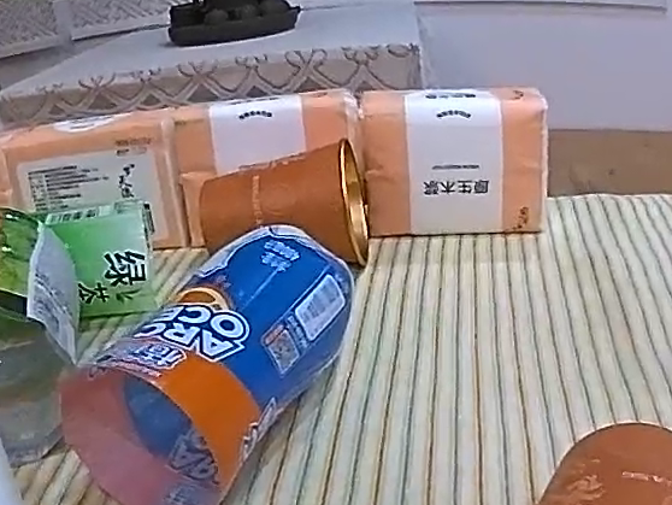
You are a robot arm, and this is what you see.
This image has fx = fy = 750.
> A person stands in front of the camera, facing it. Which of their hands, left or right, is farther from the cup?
Right
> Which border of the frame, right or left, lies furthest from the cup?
Left
